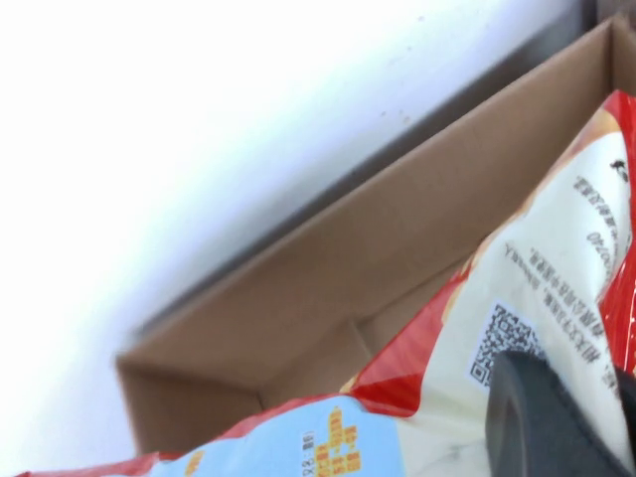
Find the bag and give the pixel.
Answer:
(537, 277)

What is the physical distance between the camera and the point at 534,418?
86mm

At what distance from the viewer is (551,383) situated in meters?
0.096

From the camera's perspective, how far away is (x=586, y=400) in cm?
9.0

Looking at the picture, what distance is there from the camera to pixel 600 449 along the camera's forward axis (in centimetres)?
7.8

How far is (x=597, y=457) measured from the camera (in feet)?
0.251
